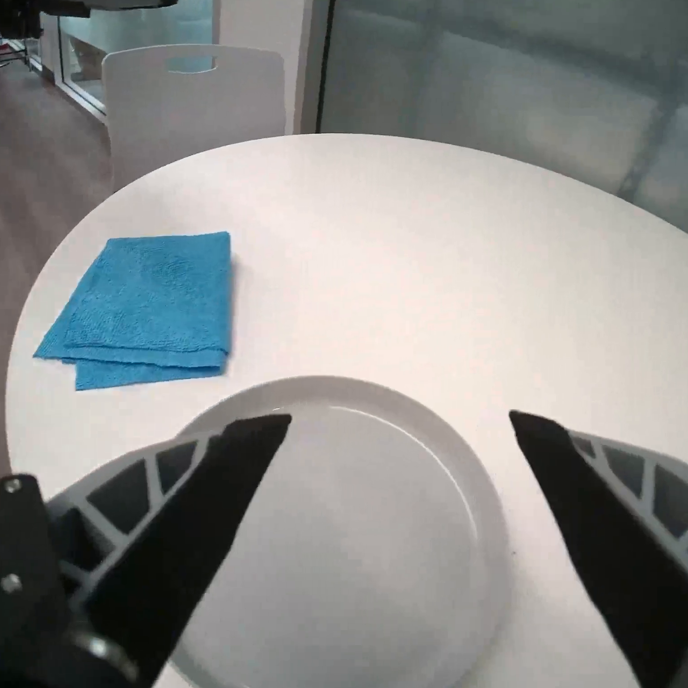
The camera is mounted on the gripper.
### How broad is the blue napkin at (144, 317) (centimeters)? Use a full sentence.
Measured across, the blue napkin at (144, 317) comes to 12.6 cm.

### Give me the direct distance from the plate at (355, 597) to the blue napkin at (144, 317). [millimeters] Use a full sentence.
The plate at (355, 597) and the blue napkin at (144, 317) sit about 239 mm from each other.

